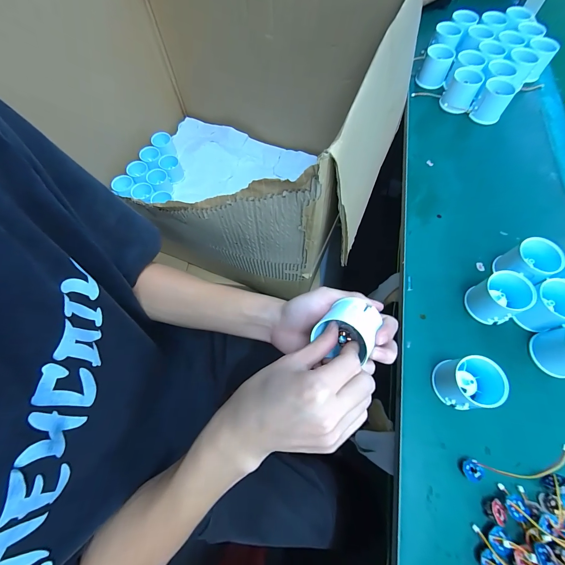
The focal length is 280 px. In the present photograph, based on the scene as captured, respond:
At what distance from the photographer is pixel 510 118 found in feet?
1.697

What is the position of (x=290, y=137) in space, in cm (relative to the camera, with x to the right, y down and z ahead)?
(2.5, -42.9, 82.1)

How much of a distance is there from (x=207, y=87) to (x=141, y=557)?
91.5 cm

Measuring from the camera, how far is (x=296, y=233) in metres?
0.392

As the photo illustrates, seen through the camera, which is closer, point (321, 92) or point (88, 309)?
point (88, 309)

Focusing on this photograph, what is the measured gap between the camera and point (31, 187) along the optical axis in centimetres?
20.1

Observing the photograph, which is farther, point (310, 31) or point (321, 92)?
point (321, 92)

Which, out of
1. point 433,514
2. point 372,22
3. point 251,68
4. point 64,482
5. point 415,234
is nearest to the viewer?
point 64,482

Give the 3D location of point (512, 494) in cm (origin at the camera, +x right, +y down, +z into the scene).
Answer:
(23.8, 22.0, 28.7)

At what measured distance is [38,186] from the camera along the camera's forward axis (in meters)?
0.205

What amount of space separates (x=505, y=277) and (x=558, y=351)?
0.319ft

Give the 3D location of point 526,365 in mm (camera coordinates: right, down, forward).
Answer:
(299, 102, 341)

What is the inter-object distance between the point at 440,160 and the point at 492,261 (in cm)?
19.8

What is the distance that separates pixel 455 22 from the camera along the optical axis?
567 mm

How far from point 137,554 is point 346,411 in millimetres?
228

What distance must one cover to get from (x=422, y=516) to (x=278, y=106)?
86.4 cm

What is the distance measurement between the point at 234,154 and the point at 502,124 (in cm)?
60.2

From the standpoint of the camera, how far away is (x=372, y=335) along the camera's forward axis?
0.832 feet

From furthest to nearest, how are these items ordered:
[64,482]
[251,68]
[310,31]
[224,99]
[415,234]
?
[224,99]
[251,68]
[310,31]
[415,234]
[64,482]

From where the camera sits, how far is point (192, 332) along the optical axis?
1.539 ft

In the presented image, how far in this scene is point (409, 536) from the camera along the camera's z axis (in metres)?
0.278

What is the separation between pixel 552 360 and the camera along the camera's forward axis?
0.327m

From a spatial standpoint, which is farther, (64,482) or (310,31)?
(310,31)
